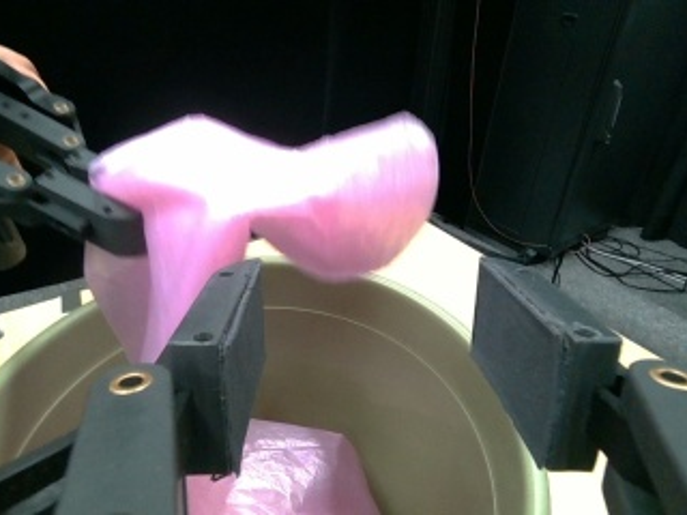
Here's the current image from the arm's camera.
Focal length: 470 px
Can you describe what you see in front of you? My two dark gripper fingers are spread apart in front of a round, olive-green container standing on a pale surface. Another black gripper at the left holds a thin pink item above it, and more pink plastic lies inside. Behind are dark curtains, a large black cabinet-like object and some cables on a grey floor.
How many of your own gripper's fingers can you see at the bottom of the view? Two of my gripper's fingers are visible.
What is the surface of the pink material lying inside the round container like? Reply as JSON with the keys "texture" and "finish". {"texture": "crinkled", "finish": "shiny"}
How far do you reckon pixel (385,95) is from the blurred bag at (303,202)? Roughly 1.577 m
